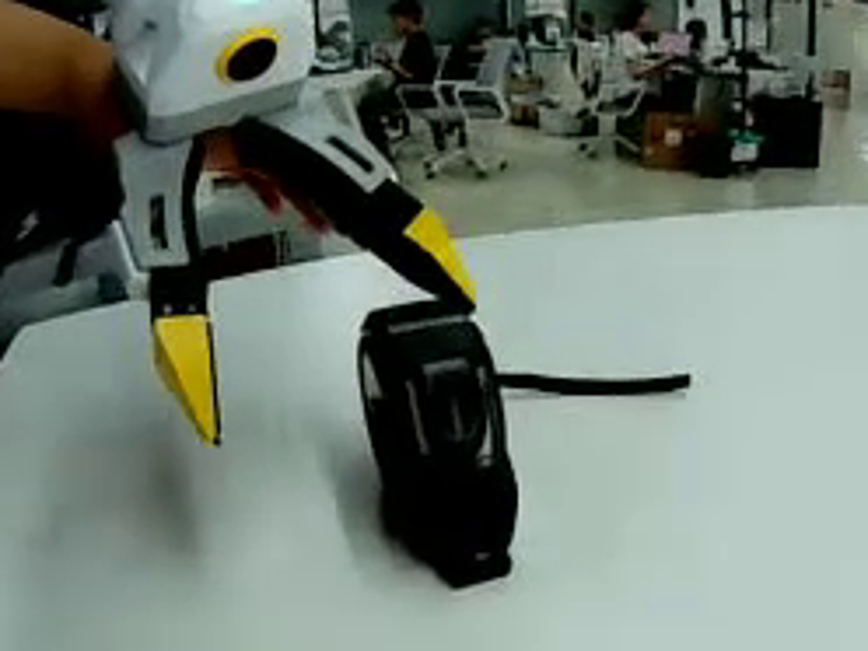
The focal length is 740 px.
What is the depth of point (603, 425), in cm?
37.3
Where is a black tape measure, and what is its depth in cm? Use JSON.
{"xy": [421, 355], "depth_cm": 26.2}
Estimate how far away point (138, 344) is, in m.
0.480
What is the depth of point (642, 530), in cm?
29.9
